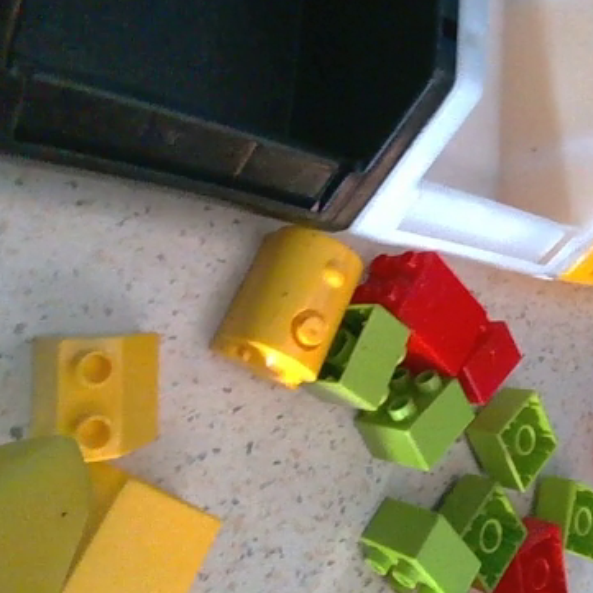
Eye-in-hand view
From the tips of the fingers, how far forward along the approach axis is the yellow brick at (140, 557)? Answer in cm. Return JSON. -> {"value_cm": 3.9}
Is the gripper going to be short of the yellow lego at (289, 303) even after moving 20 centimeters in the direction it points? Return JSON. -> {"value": false}
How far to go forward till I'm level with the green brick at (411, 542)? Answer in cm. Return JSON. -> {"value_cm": 8.8}
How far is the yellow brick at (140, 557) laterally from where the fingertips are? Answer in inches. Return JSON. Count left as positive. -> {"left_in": 2.6}
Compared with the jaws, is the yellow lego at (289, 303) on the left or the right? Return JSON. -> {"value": "left"}
